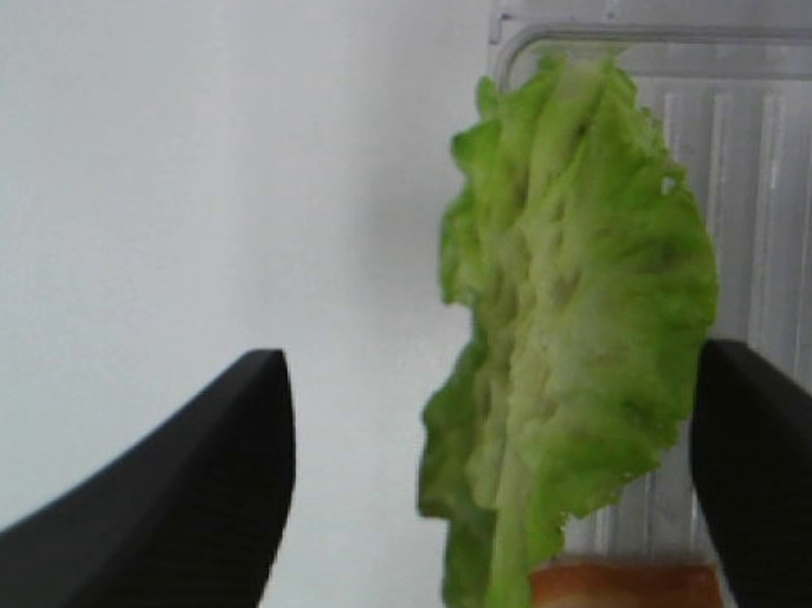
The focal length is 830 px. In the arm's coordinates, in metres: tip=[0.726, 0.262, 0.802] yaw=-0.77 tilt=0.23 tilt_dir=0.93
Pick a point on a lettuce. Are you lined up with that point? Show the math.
Lettuce: at (617, 235)
Where the gripper would land: (493, 282)
Gap right in the picture ≈ 0.019 m
Gap up in the picture ≈ 0.024 m
Picture right, in the arm's axes = (cos(yaw), sin(yaw)) = (cos(-0.77), sin(-0.77)) = (0.718, -0.696)
Picture up, in the arm's axes = (-sin(yaw), cos(yaw)) = (0.696, 0.718)
Move = gap right · picture right + gap up · picture up = 0.019 · (0.718, -0.696) + 0.024 · (0.696, 0.718) = (0.030, 0.004) m
Goal = tip + move = (0.726, 0.262) + (0.030, 0.004) = (0.756, 0.266) m
Length of the move = √(0.030² + 0.004²) = 0.030 m
Lined up (within 0.02 m)? 0.030 ≥ 0.02, so no
